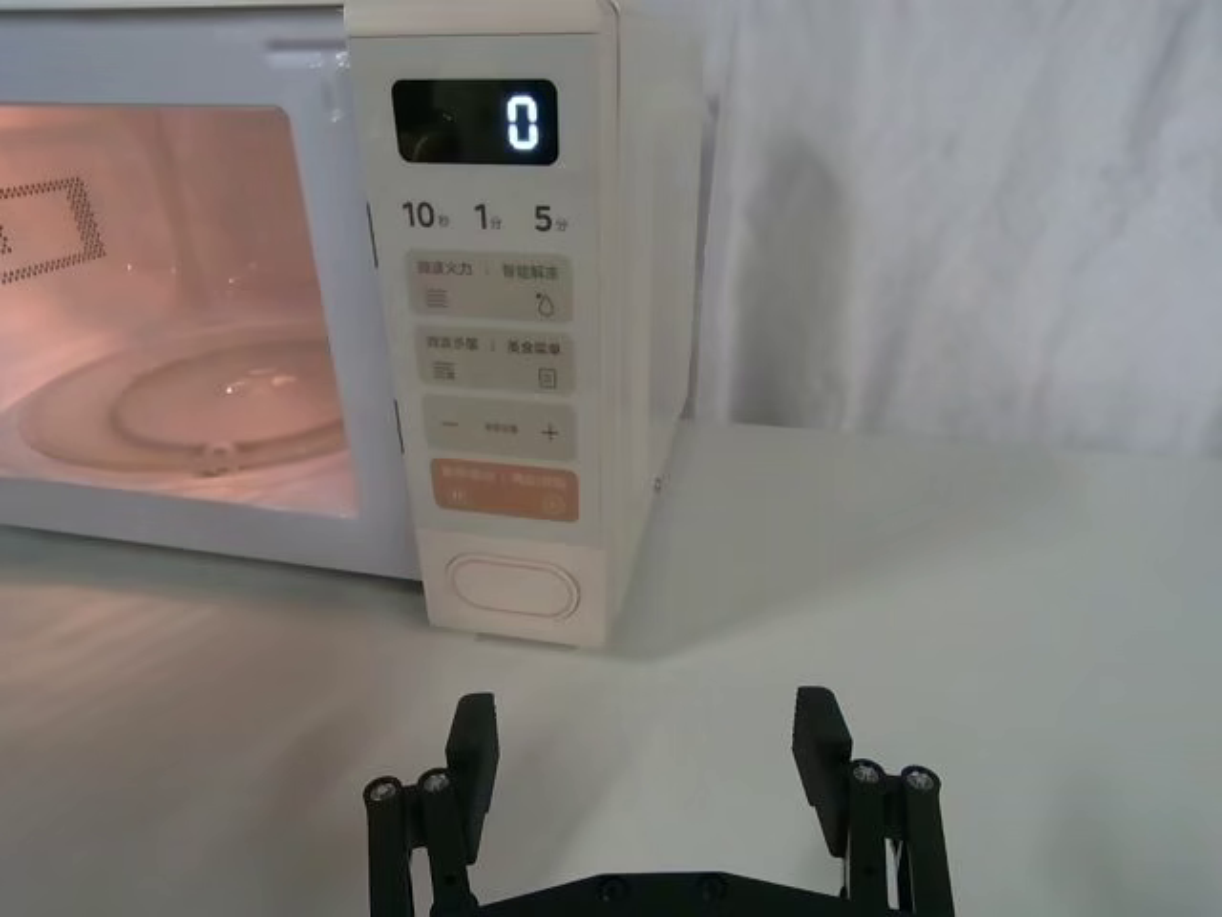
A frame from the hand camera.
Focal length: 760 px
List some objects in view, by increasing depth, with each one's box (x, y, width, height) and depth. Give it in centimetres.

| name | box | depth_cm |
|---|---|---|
| white microwave oven | [0, 0, 701, 644] | 26.2 |
| glass turntable plate | [17, 327, 329, 149] | 46.3 |
| white curtain | [655, 0, 567, 455] | 53.1 |

